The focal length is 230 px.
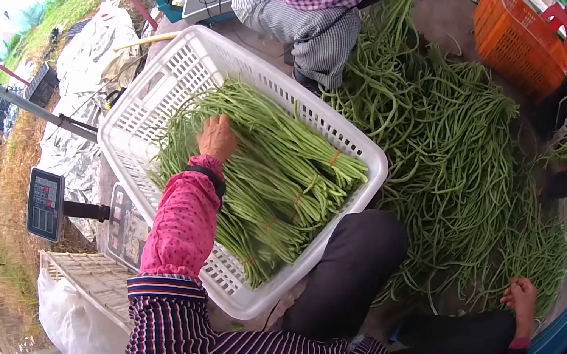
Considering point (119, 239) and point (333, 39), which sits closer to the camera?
point (333, 39)

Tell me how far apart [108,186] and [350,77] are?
1065 mm

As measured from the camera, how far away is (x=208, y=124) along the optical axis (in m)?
0.50

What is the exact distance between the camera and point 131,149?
60.6 centimetres

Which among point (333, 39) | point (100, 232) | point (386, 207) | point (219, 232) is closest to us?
point (333, 39)

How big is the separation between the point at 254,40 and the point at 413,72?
2.109 feet

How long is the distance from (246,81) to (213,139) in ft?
0.74

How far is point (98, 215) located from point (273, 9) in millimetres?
941

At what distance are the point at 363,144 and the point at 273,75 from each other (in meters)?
0.23

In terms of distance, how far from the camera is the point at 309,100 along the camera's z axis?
0.44 meters

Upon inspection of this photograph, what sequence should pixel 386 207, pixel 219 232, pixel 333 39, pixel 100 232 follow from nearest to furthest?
1. pixel 333 39
2. pixel 219 232
3. pixel 386 207
4. pixel 100 232

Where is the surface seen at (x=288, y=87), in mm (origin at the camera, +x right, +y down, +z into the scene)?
(13, -183, 455)

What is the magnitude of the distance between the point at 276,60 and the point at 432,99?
57.8 cm

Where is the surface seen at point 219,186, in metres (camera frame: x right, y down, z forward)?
(-0.121, 0.020, 0.430)

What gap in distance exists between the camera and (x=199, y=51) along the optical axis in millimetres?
581

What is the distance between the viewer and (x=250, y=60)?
1.525ft

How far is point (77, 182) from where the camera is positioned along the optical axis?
128.9cm

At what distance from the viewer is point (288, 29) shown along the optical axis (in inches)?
18.66

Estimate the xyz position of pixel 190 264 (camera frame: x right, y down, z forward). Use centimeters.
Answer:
(-12.1, 12.0, 27.9)

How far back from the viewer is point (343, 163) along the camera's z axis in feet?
1.55

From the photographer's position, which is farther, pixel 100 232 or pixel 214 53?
pixel 100 232

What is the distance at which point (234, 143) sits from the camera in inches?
19.13
